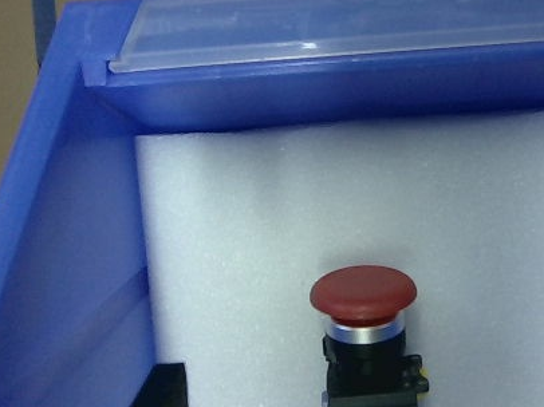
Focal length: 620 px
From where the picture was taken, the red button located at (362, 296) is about 212 mm away.
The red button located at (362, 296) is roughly 37 mm across.
